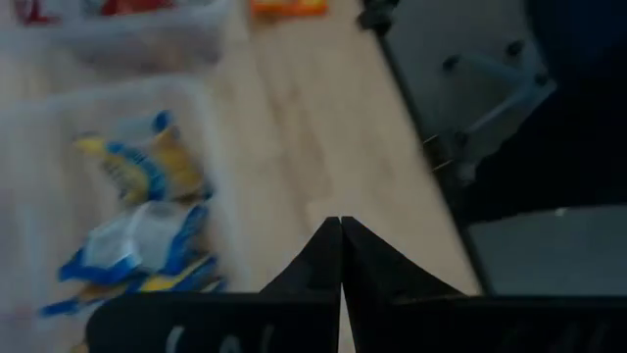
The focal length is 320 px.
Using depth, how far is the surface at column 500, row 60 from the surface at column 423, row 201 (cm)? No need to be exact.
It comes to 160 centimeters.
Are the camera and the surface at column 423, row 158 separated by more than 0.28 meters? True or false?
true
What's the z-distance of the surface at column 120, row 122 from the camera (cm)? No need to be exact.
The depth is 31 centimeters.
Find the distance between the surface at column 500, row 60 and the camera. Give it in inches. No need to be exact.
It's roughly 66 inches from the lens.
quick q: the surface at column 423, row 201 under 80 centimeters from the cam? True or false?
true
